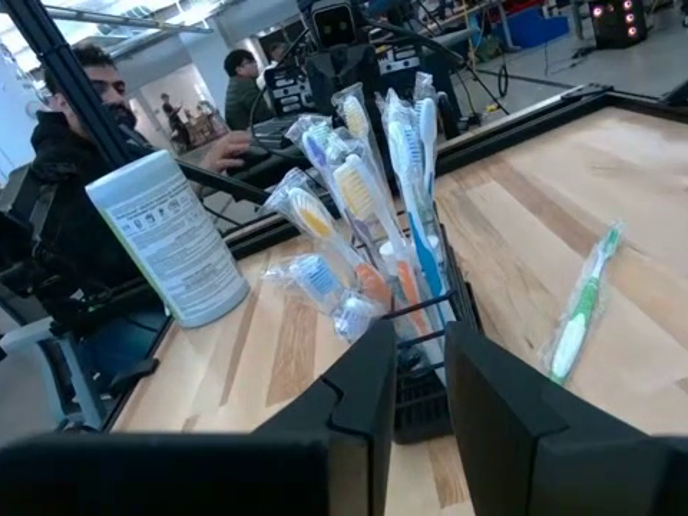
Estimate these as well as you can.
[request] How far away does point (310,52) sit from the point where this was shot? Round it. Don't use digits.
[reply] fifty-three centimetres
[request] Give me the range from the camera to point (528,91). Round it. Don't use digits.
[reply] four hundred nineteen centimetres
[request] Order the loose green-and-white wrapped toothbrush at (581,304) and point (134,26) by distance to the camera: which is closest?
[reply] the loose green-and-white wrapped toothbrush at (581,304)
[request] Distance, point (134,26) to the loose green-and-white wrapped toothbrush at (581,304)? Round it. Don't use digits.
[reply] five hundred twenty centimetres
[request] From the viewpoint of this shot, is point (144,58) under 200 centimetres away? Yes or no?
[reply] no
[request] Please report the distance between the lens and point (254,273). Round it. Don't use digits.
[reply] seventy-one centimetres
